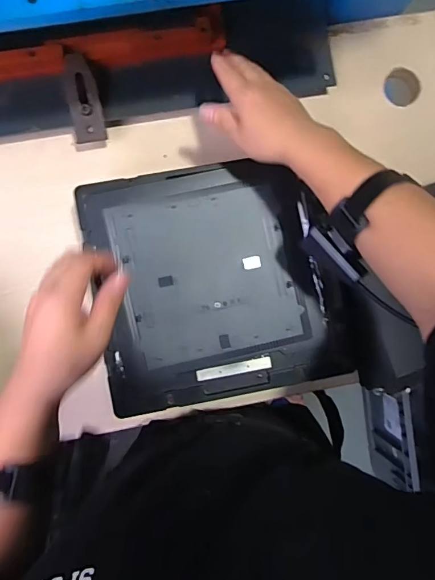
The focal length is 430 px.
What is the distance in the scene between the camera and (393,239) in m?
0.35

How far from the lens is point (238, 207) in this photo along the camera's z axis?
19.86 inches

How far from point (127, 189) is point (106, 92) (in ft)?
0.48

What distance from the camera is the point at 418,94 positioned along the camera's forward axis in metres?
0.59

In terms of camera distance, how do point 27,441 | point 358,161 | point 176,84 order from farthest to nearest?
point 176,84, point 358,161, point 27,441

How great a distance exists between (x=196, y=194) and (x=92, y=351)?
0.23 m

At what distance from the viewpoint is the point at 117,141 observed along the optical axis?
0.57 m

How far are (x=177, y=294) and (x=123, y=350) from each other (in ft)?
0.29

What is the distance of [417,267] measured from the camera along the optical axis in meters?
0.34

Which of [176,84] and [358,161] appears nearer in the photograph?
[358,161]

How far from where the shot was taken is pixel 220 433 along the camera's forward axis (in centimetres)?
41.3

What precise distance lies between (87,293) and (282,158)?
22.1 centimetres

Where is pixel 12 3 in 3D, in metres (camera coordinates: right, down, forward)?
(-0.165, -0.231, 0.349)

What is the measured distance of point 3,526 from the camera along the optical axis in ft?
1.12

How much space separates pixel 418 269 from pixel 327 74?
343mm

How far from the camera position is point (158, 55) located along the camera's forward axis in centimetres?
53.0

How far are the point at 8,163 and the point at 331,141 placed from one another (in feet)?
1.34

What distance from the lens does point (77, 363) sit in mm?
344

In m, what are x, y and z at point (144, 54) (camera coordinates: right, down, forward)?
(-0.089, -0.287, 0.527)

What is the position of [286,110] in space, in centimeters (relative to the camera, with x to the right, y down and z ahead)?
(6.6, -17.4, 41.8)

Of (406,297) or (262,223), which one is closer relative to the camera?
(406,297)

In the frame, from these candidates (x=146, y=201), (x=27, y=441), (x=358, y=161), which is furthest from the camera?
(x=146, y=201)
